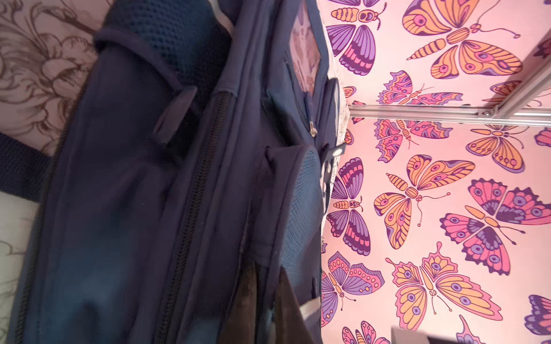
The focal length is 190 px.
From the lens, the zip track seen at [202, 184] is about 9 centimeters away.
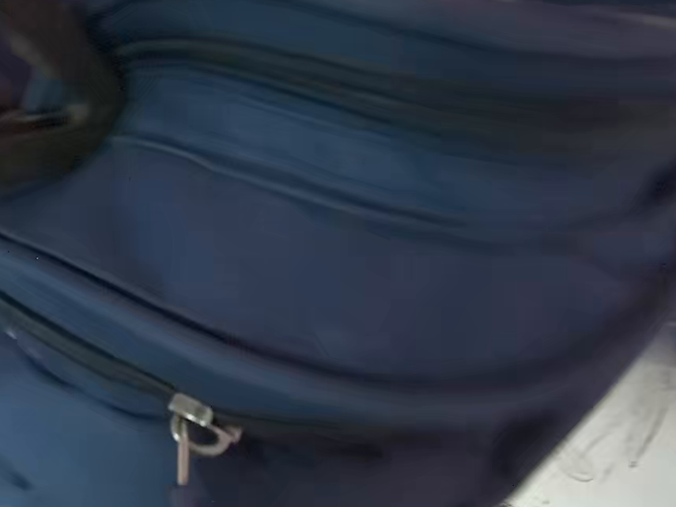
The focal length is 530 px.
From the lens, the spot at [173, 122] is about 12 centimeters away.
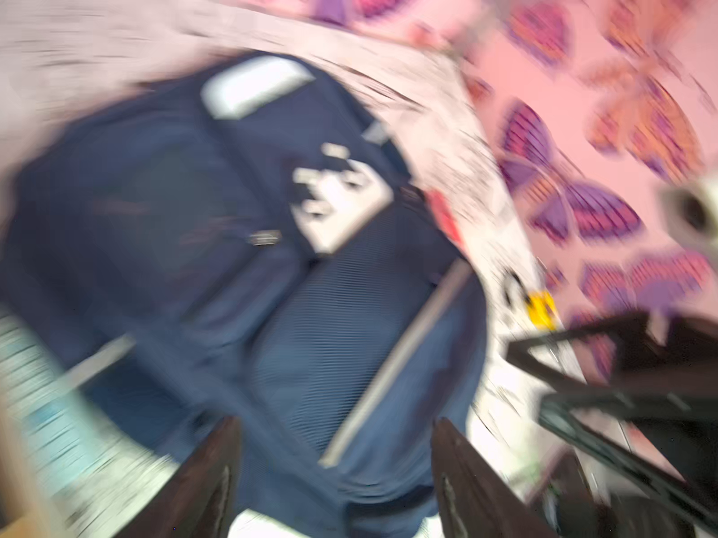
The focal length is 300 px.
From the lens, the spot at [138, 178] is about 22 centimeters away.
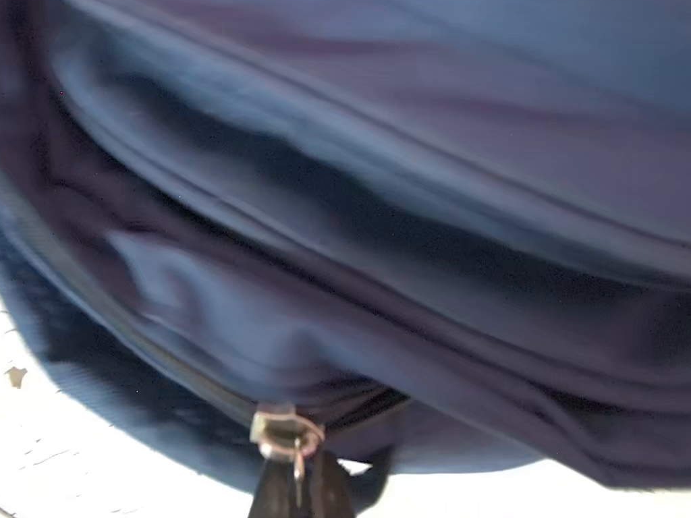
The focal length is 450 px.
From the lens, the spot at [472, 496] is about 21 centimeters away.
